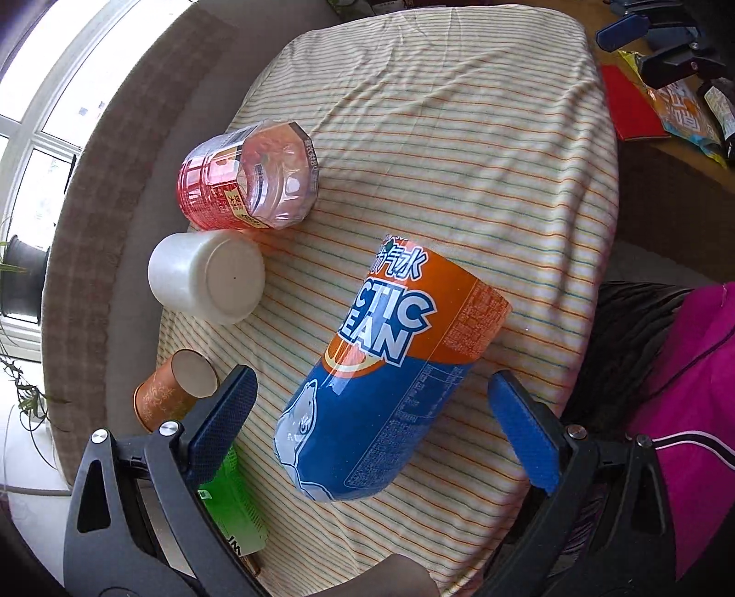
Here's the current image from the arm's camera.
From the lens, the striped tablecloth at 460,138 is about 16.4 centimetres away.
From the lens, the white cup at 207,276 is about 16.5 centimetres away.
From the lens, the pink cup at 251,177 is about 15.5 centimetres away.
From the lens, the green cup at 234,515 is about 15.5 centimetres away.
